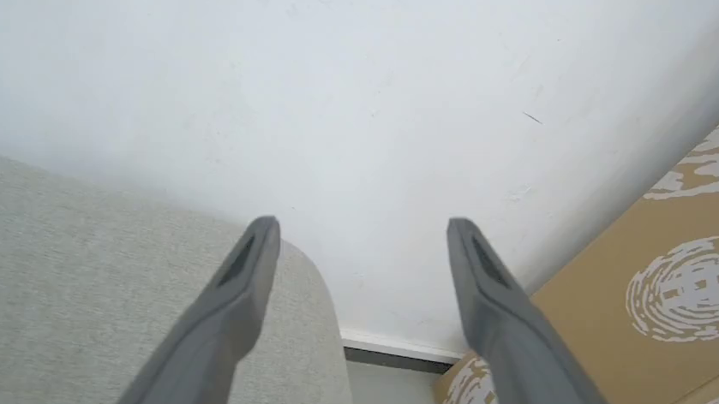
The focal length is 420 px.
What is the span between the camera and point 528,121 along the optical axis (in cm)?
52.5

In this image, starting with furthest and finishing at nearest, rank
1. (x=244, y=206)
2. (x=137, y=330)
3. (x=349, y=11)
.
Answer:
(x=244, y=206), (x=349, y=11), (x=137, y=330)

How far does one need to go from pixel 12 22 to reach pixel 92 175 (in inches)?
6.79

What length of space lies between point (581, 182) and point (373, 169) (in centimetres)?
29.8

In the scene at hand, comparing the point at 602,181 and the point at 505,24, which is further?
the point at 602,181

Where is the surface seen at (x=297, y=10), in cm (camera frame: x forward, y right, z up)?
(42.7, -6.2, 19.2)

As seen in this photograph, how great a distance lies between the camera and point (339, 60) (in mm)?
459

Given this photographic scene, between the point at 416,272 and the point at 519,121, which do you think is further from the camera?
the point at 416,272

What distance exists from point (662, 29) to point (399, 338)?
1.918ft

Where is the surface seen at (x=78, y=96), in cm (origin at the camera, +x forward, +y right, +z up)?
(45.0, -29.7, 11.2)

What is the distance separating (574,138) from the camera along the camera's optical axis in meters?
0.55

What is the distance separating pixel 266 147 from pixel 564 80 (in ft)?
1.19

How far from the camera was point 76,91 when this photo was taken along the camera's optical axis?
1.468 ft

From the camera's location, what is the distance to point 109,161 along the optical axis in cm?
49.3

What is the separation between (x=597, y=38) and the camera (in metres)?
0.48

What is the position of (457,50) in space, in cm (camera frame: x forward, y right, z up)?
(46.7, 10.8, 16.7)

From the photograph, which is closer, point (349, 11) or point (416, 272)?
point (349, 11)

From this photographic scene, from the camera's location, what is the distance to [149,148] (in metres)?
0.49

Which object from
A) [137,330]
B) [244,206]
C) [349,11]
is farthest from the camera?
[244,206]

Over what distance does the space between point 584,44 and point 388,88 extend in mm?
229

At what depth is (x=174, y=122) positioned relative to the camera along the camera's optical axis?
1.566 feet

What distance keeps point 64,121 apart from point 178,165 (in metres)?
0.12

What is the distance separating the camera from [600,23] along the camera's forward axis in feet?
1.53
